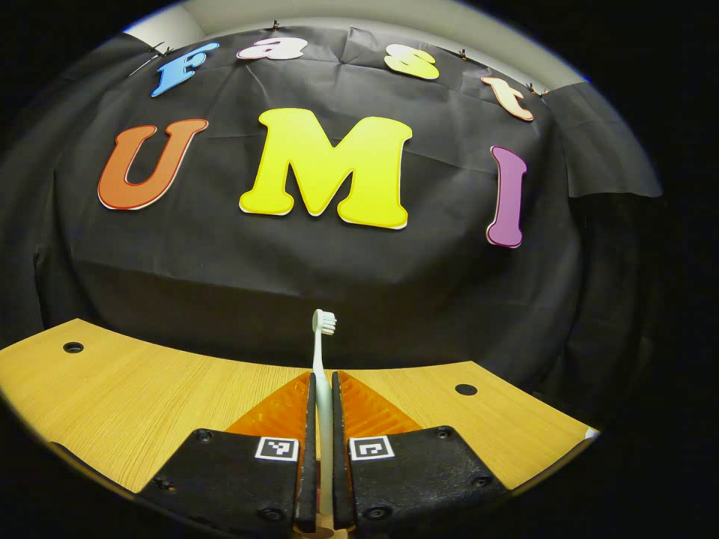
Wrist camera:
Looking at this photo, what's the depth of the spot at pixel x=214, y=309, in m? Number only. 0.376
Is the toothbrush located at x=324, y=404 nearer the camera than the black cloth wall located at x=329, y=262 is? yes
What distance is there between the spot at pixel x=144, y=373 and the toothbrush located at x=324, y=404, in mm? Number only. 370
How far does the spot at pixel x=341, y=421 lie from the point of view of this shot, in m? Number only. 0.081
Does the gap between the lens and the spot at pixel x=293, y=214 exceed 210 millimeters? yes
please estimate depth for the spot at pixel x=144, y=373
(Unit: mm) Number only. 234
